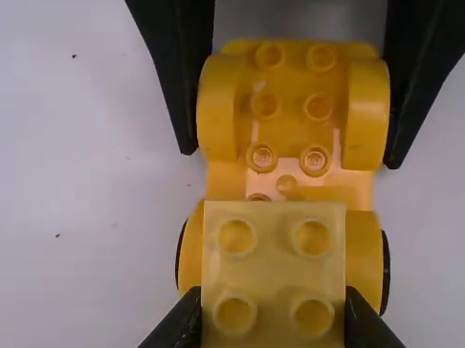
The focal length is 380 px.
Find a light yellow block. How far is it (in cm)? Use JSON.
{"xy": [274, 255], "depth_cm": 8.4}
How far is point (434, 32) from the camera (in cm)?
9.0
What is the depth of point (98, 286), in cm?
13.8
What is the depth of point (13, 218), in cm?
14.4
